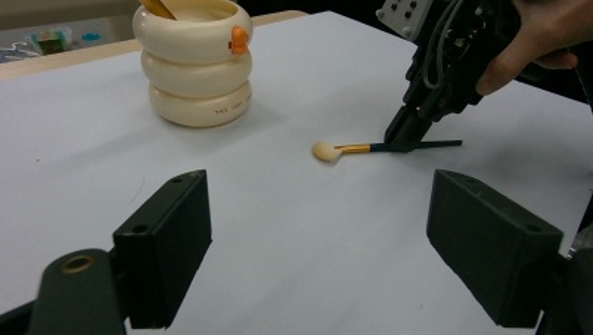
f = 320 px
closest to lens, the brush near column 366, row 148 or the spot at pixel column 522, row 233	the spot at pixel column 522, row 233
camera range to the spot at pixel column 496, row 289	7 cm
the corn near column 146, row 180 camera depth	not in view
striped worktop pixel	no striped worktop in view
